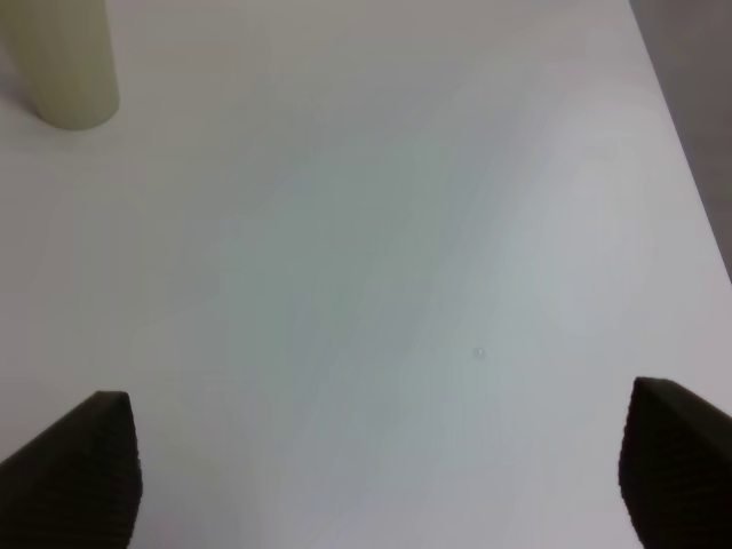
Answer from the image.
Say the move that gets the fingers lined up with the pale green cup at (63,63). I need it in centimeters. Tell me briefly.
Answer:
18.3 cm to the left and 3.4 cm up, roughly.
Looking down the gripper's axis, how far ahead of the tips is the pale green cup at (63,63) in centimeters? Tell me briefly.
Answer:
That'd be 33.6 cm.
